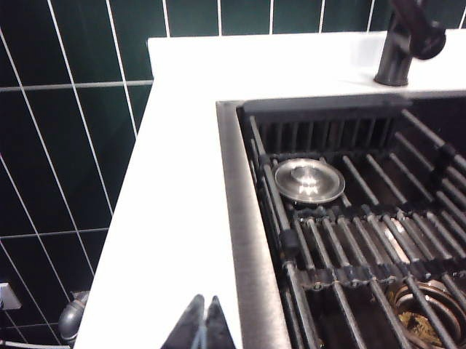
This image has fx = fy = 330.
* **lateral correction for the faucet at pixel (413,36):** Right.
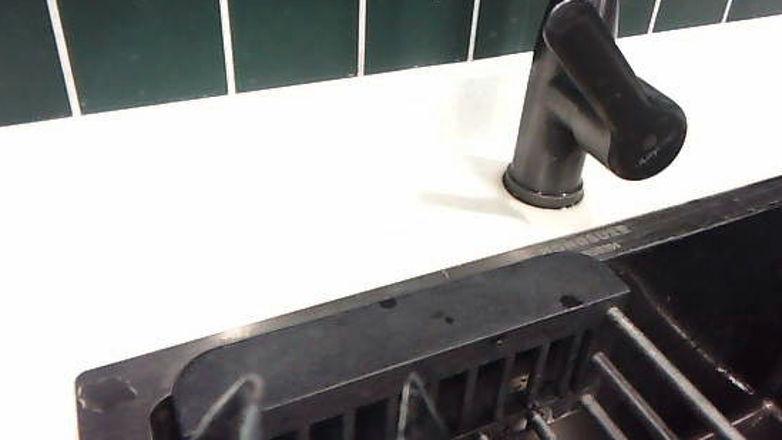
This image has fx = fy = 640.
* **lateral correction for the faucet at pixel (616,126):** Right.
